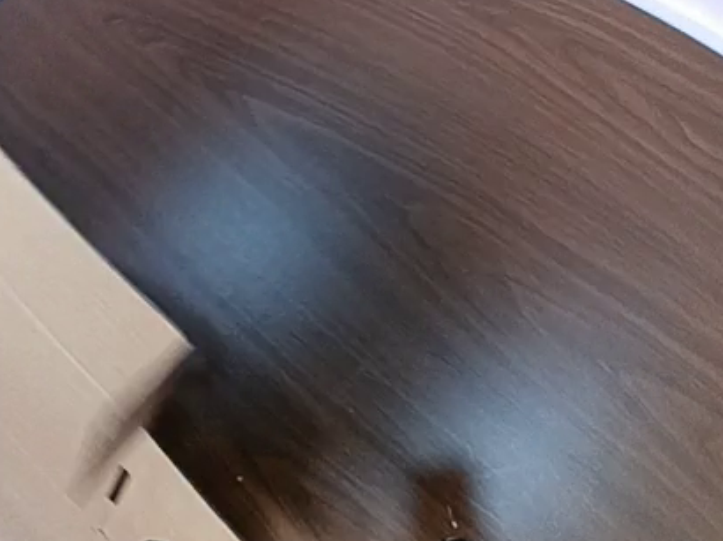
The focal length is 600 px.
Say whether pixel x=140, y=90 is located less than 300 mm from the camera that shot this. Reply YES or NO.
NO
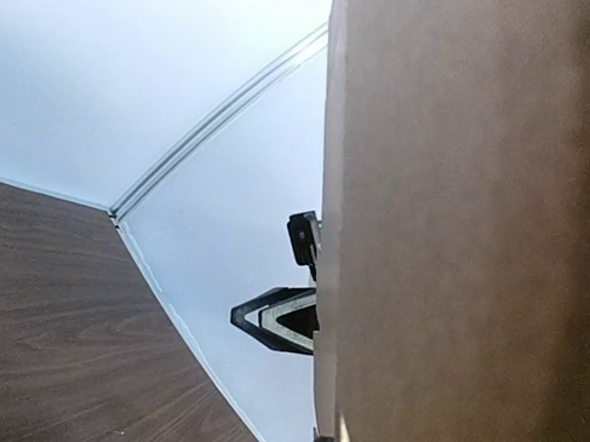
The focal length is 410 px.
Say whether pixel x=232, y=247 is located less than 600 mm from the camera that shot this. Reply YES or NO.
NO
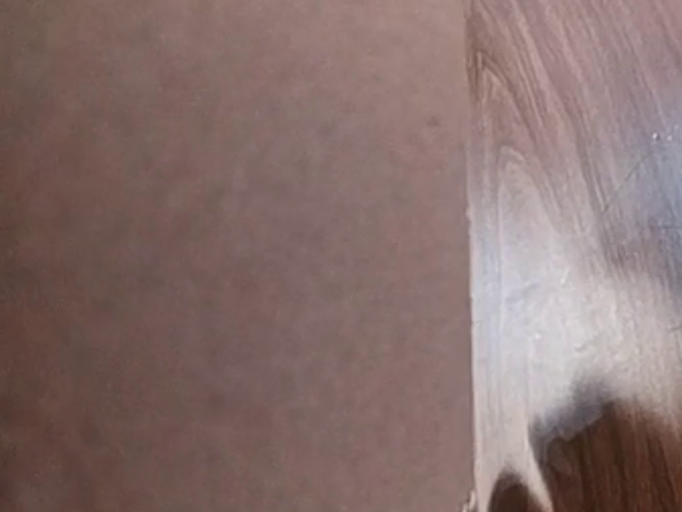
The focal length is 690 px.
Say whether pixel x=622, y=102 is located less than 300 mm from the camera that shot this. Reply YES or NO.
NO
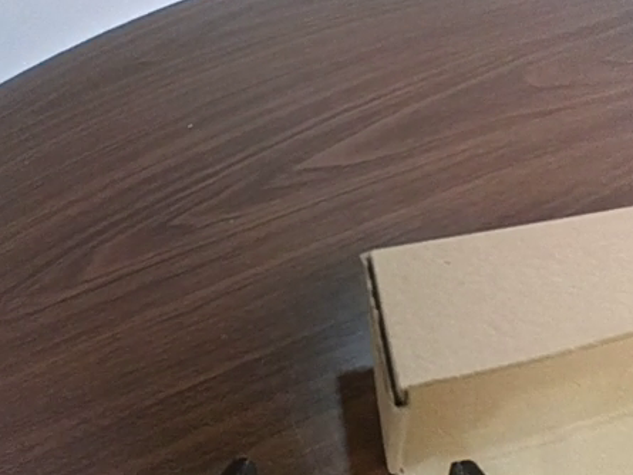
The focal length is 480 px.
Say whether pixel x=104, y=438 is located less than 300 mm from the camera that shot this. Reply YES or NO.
YES
